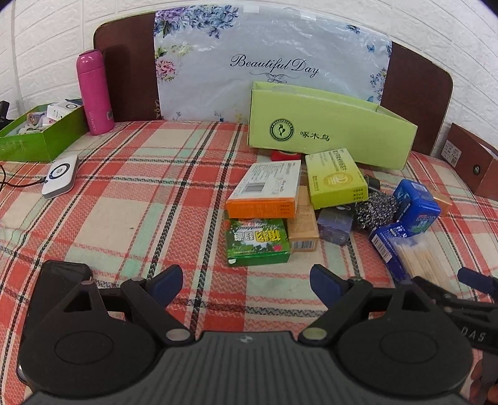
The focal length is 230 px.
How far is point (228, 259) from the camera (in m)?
0.205
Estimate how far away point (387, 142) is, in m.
0.308
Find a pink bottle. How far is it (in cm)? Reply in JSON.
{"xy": [90, 69], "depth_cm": 32.2}
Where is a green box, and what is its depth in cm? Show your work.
Pixel: (255, 242)
Opposite edges: (226, 239), (286, 235)
Apparent span = √((286 − 226)² + (239 − 235)²) = 60 px
True span ≈ 5.9 cm
Distance = focal length × true span / apparent span = 230 × 5.9 / 60 = 22.6 cm
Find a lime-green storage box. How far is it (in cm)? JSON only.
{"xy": [291, 118], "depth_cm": 30.4}
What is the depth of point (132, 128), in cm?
42.8
